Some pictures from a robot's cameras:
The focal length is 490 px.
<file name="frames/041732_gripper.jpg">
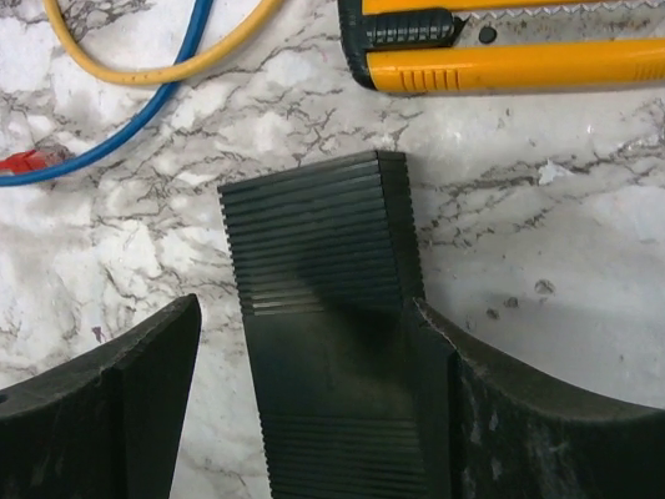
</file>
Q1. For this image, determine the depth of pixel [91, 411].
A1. The camera is 7.8 centimeters from pixel [91, 411].

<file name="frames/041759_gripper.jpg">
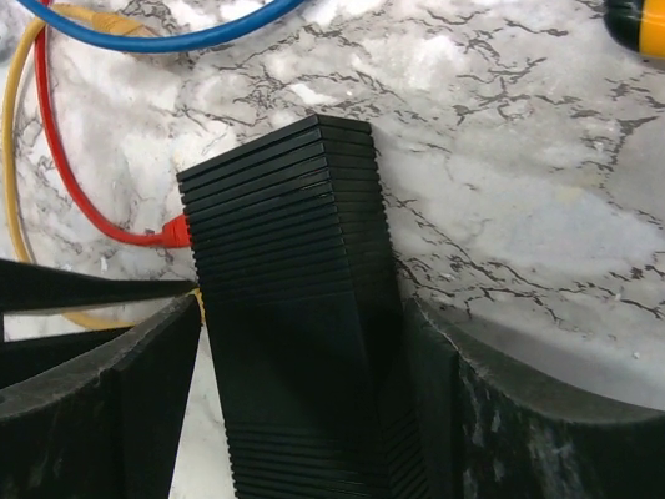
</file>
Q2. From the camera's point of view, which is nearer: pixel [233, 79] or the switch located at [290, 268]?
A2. The switch located at [290, 268], I think.

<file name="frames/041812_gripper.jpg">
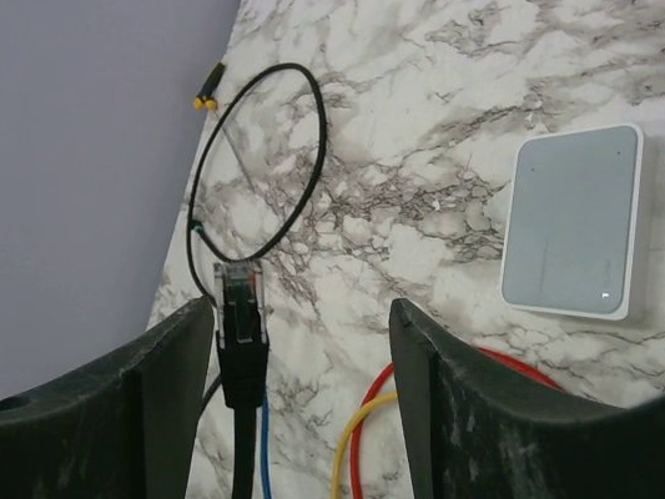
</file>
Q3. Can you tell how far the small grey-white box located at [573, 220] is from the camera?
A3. Roughly 26.5 centimeters.

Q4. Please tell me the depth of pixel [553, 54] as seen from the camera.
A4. It's about 31.9 centimeters away.

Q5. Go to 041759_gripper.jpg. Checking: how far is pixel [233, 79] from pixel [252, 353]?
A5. roughly 10.7 centimeters

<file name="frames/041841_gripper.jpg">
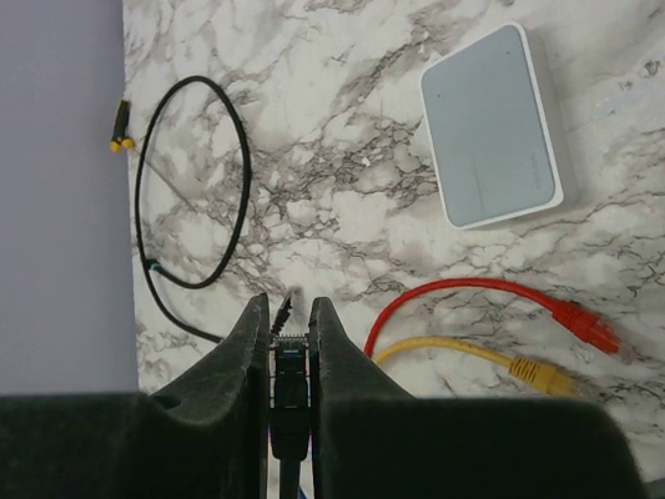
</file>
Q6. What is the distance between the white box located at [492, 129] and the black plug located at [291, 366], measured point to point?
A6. About 20.0 centimeters.

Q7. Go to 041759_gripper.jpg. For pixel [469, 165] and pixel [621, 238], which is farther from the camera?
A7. Pixel [469, 165] sits farther back.

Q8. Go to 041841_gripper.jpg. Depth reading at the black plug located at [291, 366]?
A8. The black plug located at [291, 366] sits about 12.3 centimeters away.

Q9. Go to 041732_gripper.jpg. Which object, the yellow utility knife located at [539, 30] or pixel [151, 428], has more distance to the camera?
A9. The yellow utility knife located at [539, 30] is further away.

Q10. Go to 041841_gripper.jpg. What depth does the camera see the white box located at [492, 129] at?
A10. About 27.0 centimeters from the camera.

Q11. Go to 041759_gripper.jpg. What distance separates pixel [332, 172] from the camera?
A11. Estimated at 13.5 centimeters.

